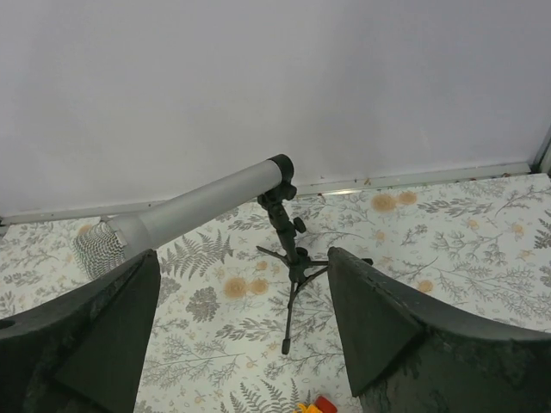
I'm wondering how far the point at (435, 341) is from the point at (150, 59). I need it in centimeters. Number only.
55.7
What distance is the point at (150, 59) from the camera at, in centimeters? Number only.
52.6
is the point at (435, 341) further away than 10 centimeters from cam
No
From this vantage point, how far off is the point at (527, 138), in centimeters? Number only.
61.9
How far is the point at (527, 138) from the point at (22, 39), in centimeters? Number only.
77.9
